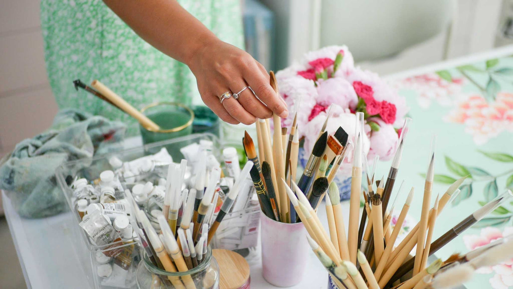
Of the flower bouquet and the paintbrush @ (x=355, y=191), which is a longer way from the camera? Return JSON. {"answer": "flower bouquet"}
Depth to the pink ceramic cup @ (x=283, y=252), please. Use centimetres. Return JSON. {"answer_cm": 95}
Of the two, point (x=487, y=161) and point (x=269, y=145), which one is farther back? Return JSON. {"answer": "point (x=487, y=161)"}
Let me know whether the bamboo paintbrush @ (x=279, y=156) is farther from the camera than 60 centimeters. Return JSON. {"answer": true}
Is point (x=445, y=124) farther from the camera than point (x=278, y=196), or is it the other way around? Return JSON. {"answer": "point (x=445, y=124)"}
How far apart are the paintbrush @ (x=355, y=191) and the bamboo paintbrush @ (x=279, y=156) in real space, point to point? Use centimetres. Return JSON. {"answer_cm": 14}
